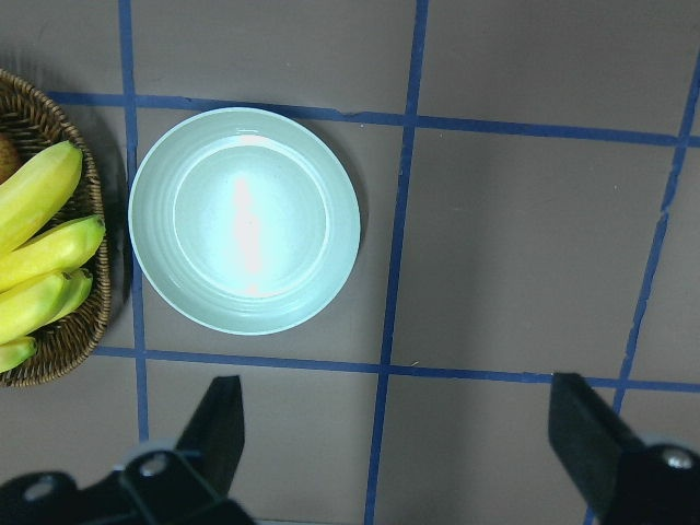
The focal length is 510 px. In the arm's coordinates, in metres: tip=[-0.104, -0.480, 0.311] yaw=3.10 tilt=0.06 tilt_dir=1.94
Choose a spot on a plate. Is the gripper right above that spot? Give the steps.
Plate: pixel (244, 212)
Where the gripper would land: (371, 214)
Gap right in the picture ≈ -0.111 m
Gap up in the picture ≈ 0.005 m
Picture right, in the arm's axes = (cos(yaw), sin(yaw)) = (cos(3.10), sin(3.10)) = (-0.999, 0.042)
Picture up, in the arm's axes = (-sin(yaw), cos(yaw)) = (-0.042, -0.999)
Move = gap right * picture right + gap up * picture up = -0.111 * (-0.999, 0.042) + 0.005 * (-0.042, -0.999) = (0.111, -0.010) m
Goal = tip + move = (-0.104, -0.480) + (0.111, -0.010) = (0.007, -0.490) m
Distance to move = sqrt(0.111^2 + (-0.010)^2) = 0.111 m
Lined up (within 0.02 m)? 0.111 >= 0.02, so no
